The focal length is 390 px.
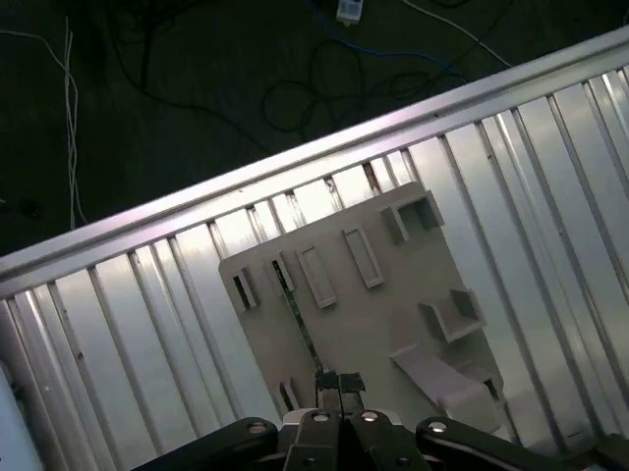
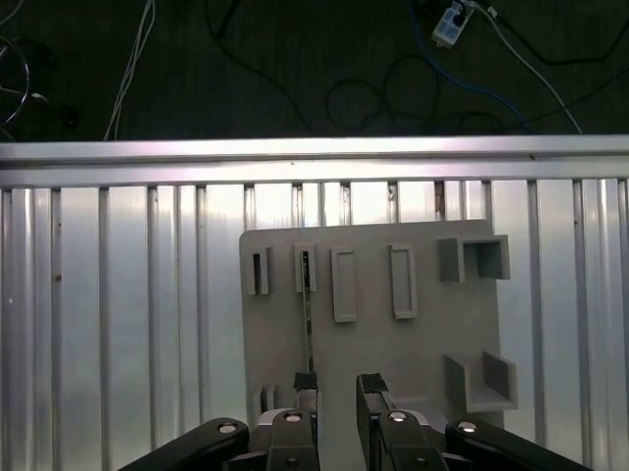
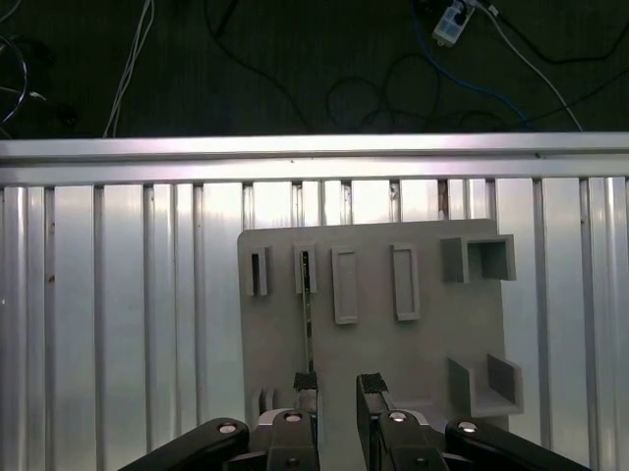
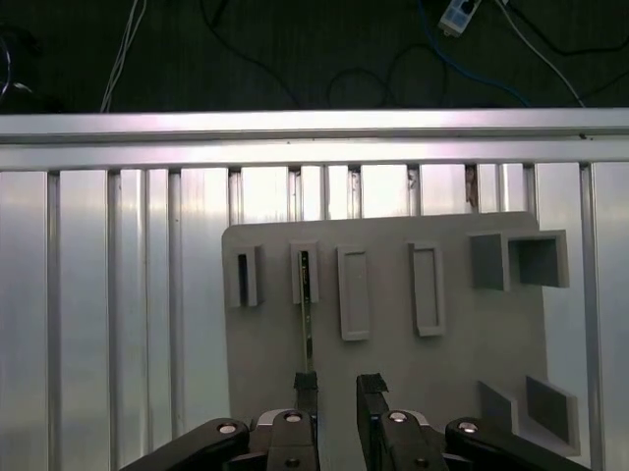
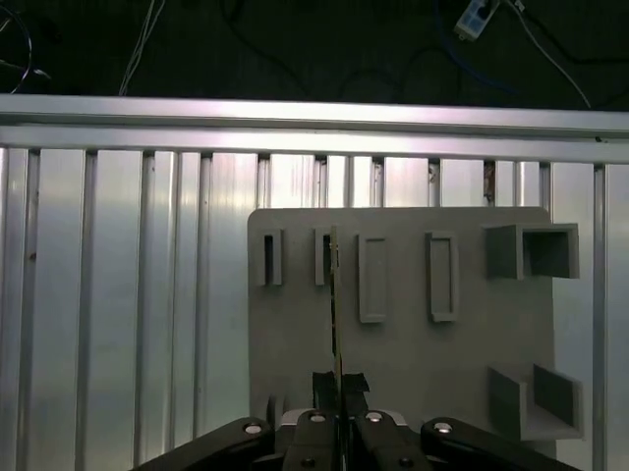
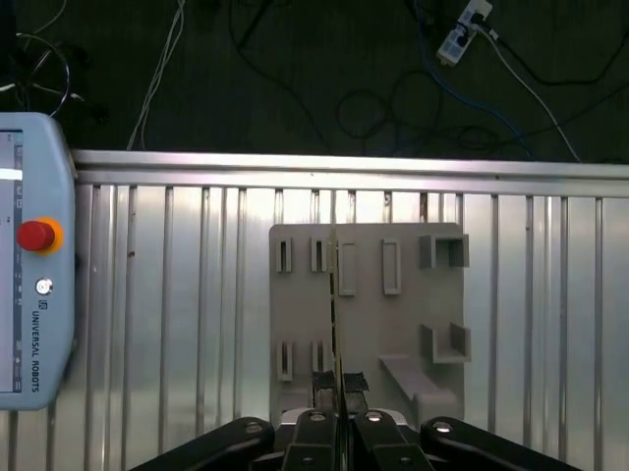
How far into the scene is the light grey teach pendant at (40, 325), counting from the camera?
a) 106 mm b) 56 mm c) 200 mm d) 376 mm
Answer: d
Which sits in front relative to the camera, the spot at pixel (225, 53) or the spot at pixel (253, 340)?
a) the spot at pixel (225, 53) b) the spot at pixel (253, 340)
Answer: b
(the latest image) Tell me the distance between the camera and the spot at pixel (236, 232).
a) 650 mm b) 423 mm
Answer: b
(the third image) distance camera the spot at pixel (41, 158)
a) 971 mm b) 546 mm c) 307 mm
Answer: c
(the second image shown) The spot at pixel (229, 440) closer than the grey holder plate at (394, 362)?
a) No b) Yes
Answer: b
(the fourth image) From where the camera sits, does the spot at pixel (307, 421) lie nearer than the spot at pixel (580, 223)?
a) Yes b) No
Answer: a
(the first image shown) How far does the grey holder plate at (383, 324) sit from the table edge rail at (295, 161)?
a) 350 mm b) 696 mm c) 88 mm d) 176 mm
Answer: d
